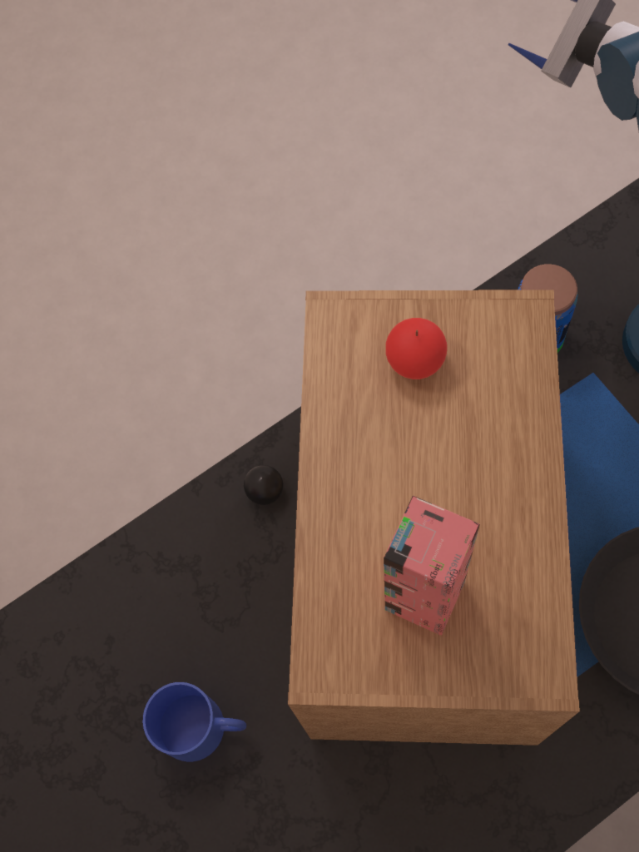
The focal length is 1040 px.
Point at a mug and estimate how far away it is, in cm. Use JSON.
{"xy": [185, 722], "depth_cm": 139.4}
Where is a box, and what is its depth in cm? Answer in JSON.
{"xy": [428, 564], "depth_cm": 91.2}
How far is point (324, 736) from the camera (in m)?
1.35
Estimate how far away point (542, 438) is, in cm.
117.0
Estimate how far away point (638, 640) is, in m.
1.40
